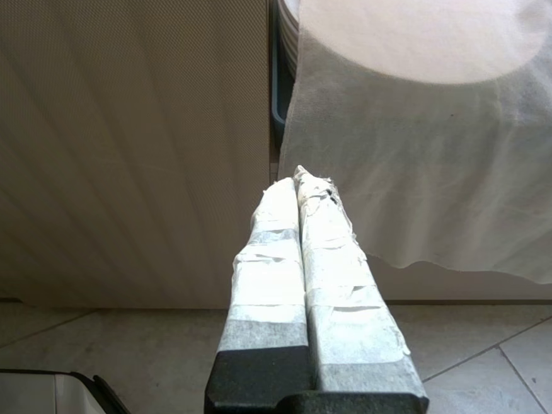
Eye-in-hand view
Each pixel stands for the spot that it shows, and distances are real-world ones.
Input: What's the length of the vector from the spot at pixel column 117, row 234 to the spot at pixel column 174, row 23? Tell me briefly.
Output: Straight line: 27.5 cm.
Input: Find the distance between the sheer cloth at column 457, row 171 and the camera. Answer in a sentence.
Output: The camera is 35.8 cm from the sheer cloth at column 457, row 171.
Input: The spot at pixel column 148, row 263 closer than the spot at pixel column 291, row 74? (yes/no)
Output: No
